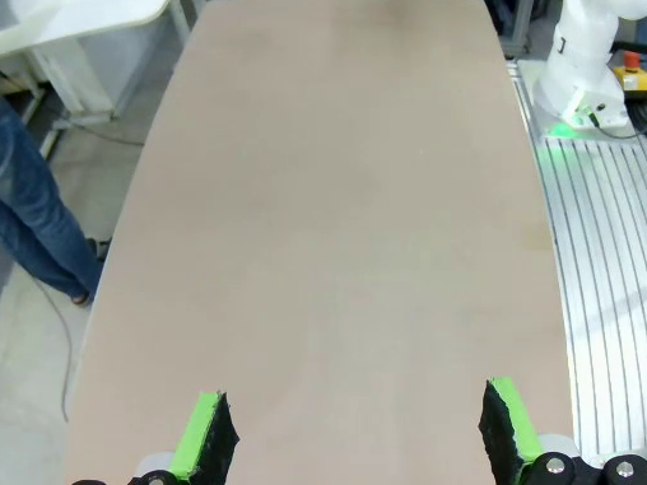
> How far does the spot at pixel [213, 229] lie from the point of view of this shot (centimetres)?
60.8
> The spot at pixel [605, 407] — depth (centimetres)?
56.4
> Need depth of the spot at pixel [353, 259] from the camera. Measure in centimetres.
56.6
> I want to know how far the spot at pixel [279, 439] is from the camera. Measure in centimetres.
46.3
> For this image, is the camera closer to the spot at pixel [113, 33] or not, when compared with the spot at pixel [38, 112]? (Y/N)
Y
